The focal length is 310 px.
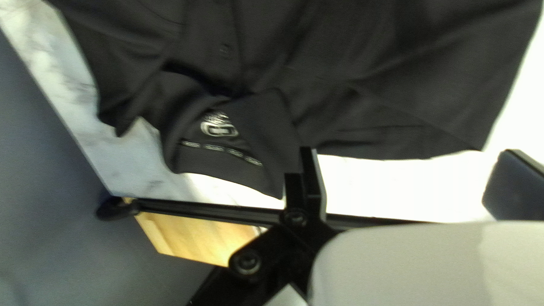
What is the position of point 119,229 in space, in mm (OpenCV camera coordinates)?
(-305, 137, 610)

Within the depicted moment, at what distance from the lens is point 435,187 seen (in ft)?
0.92

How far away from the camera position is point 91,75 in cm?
37.4

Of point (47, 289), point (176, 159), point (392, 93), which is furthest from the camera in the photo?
point (47, 289)

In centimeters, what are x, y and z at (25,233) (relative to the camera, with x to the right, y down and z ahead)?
(-38.6, 11.4, 47.6)

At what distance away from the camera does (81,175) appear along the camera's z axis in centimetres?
54.6

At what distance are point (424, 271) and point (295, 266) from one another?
0.05 meters

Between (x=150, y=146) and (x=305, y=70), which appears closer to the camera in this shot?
(x=305, y=70)

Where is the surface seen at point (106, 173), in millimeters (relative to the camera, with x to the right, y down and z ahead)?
(-286, 22, 525)

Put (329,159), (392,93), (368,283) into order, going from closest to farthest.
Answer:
1. (368,283)
2. (392,93)
3. (329,159)

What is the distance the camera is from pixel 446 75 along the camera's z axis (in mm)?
217

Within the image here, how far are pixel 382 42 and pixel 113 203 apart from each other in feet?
1.73

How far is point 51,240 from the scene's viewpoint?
506 mm

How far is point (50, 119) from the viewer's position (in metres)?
0.50

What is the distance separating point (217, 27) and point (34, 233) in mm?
454

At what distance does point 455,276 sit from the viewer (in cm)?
6.5

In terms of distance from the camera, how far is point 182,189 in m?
0.46

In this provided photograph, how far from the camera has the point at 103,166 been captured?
20.39 inches

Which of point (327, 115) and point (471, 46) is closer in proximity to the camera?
point (471, 46)

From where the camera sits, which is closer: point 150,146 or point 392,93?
point 392,93

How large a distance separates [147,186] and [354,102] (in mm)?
371

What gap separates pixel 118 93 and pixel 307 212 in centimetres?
34.3

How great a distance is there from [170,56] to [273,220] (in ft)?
0.74
